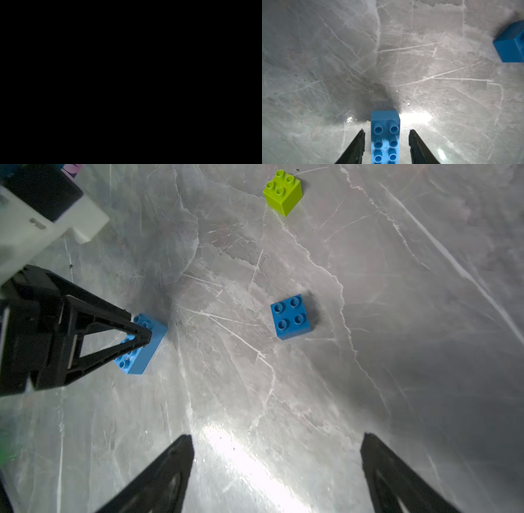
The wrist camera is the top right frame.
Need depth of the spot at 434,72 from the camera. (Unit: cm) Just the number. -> 11.1
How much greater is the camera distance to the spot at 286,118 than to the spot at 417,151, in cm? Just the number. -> 2.5
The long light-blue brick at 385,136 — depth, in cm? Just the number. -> 9.5
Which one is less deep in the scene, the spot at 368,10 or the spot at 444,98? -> spot at 368,10
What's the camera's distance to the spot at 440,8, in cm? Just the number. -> 9.8
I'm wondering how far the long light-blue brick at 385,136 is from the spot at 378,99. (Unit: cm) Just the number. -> 3.7
